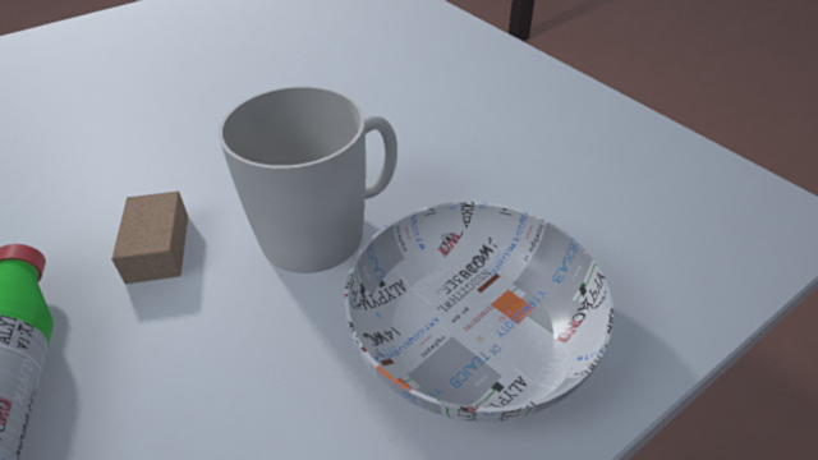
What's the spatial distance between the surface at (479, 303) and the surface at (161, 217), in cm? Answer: approximately 24 cm
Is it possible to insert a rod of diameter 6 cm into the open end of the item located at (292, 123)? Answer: yes
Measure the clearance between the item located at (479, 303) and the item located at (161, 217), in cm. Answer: approximately 13 cm
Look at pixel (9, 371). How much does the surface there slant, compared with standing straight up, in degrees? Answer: approximately 31 degrees
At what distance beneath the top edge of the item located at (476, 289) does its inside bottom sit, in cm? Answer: approximately 4 cm
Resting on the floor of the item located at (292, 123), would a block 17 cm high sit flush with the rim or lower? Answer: no
